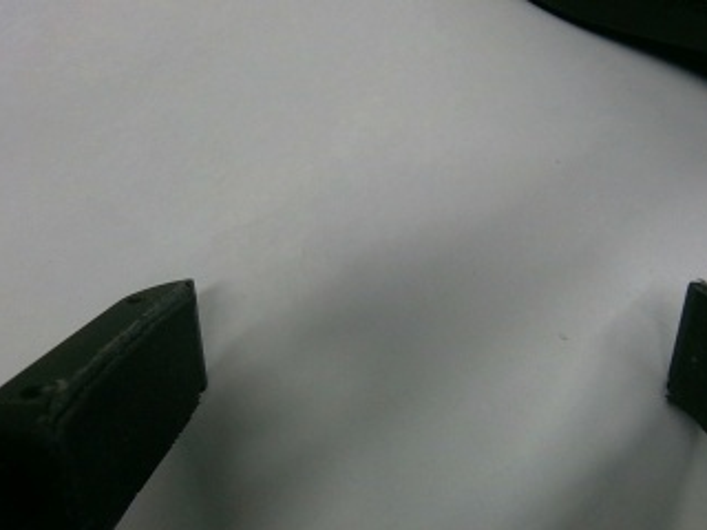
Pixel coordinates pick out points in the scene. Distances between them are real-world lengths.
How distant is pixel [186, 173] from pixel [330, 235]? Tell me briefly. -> approx 4.5cm
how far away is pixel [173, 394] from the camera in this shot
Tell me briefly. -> Maybe 8.0cm.
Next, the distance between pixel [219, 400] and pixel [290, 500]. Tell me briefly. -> Around 2.6cm.
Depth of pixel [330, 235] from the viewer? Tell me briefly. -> Close to 12.1cm.
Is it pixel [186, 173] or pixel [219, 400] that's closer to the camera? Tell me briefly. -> Pixel [219, 400], by the look of it.
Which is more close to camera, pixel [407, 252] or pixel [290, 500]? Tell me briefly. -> The nearer one is pixel [290, 500].
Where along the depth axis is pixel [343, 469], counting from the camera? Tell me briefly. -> Roughly 9.8cm from the viewpoint.
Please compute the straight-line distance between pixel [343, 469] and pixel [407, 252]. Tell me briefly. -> Just about 5.1cm.
